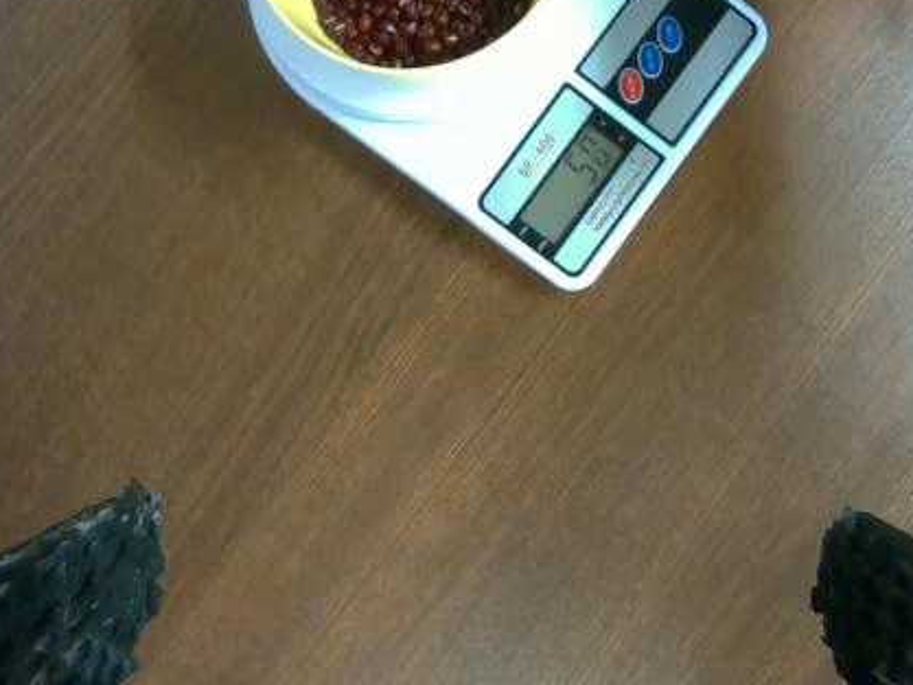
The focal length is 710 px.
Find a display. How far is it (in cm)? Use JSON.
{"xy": [581, 171], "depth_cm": 31.2}
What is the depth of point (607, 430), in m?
0.324
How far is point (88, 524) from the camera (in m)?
0.081
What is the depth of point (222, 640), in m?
0.322
